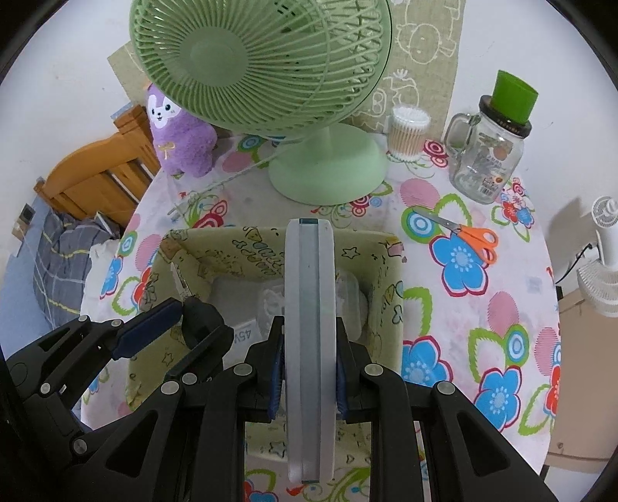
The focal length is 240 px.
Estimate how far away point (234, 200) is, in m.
0.323
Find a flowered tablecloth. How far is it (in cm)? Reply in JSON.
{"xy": [502, 328], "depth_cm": 19.5}
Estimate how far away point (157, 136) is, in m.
0.293
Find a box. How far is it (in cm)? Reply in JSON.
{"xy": [386, 293], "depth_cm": 14.9}
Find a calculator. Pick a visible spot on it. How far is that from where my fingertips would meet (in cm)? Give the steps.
Where the fingertips would meet: at (309, 330), depth ~ 12.9 cm
Calculator: at (309, 328), depth ~ 8.9 cm
Forward = object depth - fingertip depth = 8.9 - 12.9 = -4.0 cm
Right of the fingertips ~ 0.0 cm
Down from the fingertips ~ -1.2 cm
Straight-line distance = sqrt(forward**2 + right**2 + down**2) = sqrt((-4.0)**2 + 0.0**2 + (-1.2)**2) = 4.2 cm
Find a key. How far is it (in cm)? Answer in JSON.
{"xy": [197, 318], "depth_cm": 13.4}
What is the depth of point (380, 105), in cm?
30.8
